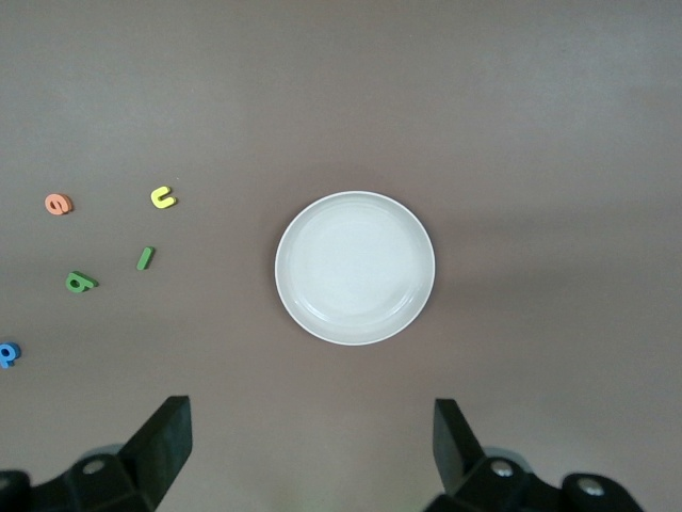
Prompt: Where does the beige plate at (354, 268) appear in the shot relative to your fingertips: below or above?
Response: above

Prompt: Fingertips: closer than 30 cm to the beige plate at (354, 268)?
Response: no

